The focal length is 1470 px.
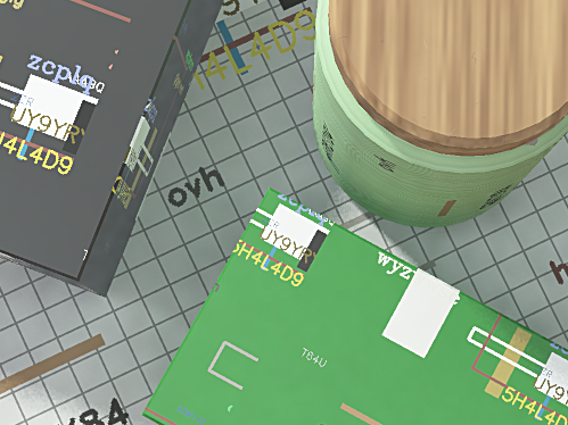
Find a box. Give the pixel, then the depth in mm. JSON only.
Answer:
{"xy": [370, 380], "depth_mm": 422}

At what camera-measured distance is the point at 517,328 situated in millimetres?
423

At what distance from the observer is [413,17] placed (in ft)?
1.127

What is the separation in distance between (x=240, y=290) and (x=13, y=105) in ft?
0.271

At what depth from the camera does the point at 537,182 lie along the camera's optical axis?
47.2 centimetres

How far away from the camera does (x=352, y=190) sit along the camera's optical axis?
45.0cm

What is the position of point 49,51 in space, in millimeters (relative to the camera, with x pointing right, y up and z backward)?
(-66, 45, -420)

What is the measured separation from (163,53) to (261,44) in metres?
0.066

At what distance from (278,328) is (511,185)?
7.9 cm

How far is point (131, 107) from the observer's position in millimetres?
418

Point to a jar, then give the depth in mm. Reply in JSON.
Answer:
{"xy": [453, 69], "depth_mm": 342}

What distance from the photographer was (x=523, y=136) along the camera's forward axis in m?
0.341

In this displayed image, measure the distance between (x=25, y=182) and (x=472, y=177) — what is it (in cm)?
12.9

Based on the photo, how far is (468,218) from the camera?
0.460 metres

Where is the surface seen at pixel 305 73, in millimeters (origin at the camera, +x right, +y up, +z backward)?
(7, 45, -478)

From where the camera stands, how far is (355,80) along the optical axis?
0.343 meters
